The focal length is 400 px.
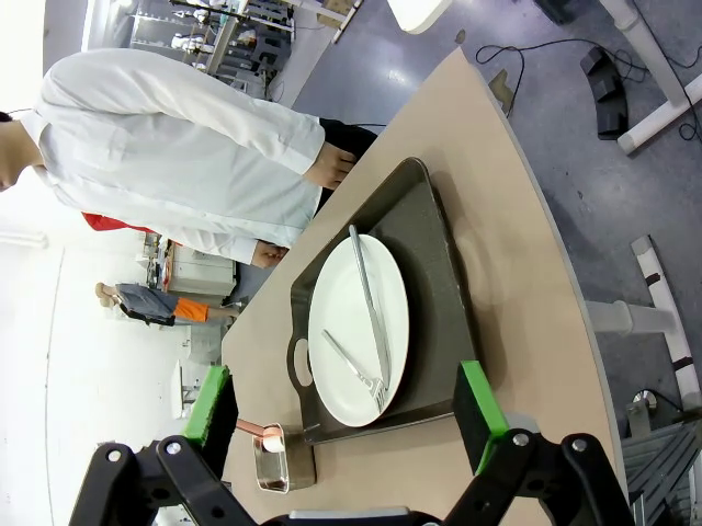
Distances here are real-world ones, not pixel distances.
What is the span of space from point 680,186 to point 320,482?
3.656 ft

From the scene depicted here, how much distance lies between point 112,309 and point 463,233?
5.863m

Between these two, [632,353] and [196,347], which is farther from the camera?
[196,347]

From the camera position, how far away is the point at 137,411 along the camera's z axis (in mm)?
4758

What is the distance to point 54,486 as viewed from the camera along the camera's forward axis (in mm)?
3712

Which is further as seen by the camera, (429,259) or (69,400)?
(69,400)

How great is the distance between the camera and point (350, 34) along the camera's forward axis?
265.4 cm

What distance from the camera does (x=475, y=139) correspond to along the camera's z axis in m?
0.401

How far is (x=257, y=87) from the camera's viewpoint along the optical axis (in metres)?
4.371

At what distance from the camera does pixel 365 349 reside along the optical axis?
51.4 cm

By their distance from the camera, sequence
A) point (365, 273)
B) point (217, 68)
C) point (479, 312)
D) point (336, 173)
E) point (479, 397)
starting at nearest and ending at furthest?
1. point (479, 397)
2. point (479, 312)
3. point (365, 273)
4. point (336, 173)
5. point (217, 68)

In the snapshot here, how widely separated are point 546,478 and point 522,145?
1.428 m

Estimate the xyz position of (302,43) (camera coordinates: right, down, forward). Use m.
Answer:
(-0.514, -2.329, 3.613)

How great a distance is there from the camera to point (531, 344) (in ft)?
1.035

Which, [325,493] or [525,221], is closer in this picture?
[525,221]

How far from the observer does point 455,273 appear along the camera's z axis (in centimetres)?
38.0

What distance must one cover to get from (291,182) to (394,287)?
46.1cm

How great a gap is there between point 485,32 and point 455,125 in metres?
1.438

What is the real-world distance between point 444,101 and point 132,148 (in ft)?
1.940

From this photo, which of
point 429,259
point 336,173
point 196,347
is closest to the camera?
point 429,259

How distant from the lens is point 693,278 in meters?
0.756

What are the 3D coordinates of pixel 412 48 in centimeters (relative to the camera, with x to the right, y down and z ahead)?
(33.2, -121.4, 193.5)

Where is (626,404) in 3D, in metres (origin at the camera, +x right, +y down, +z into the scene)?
(0.764, 0.375, 0.879)
